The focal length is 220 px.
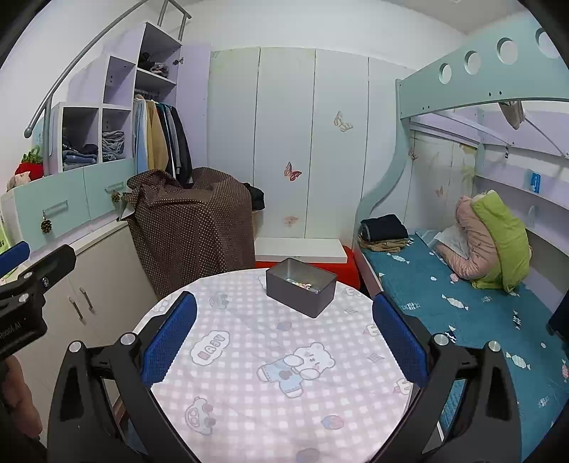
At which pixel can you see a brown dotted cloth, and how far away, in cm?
(189, 221), 85.5 cm

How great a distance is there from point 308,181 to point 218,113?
83.1 cm

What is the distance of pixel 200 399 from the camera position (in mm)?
251

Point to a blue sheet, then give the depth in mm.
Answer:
[462,303], 799 mm

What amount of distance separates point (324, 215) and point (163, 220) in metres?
1.126

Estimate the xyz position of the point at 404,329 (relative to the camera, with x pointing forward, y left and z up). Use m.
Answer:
(0.073, -0.049, -0.040)

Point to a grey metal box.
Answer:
(301,287)

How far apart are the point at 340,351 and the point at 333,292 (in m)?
0.163

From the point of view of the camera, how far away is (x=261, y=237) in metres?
1.676

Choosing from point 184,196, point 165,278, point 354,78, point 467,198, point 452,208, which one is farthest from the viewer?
point 452,208

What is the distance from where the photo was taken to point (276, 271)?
1.761ft

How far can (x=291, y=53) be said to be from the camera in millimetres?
1196

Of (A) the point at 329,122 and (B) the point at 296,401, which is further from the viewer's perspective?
(A) the point at 329,122

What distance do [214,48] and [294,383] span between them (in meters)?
1.949

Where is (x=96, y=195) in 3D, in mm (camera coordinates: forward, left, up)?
(714, 848, 163)

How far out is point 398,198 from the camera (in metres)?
1.522

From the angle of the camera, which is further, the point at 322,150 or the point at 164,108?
the point at 322,150

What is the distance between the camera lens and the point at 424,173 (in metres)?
1.433

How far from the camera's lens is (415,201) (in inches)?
59.77

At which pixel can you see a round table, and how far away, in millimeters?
[270,360], 343 millimeters

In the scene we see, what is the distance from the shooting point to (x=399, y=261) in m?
1.235
